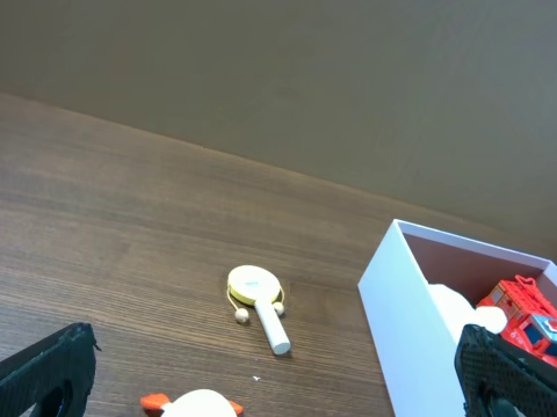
**Because of the red fire truck @ (539, 331), which side of the frame is the safe lane, right or left?**
left

**If this photo were printed across a two-page spread, which page would the box @ (428, 250) be on, right or left?**
right

**Looking at this photo's reflection in a mirror, which side of the picture is the box @ (428, 250) on, left or right?**
left

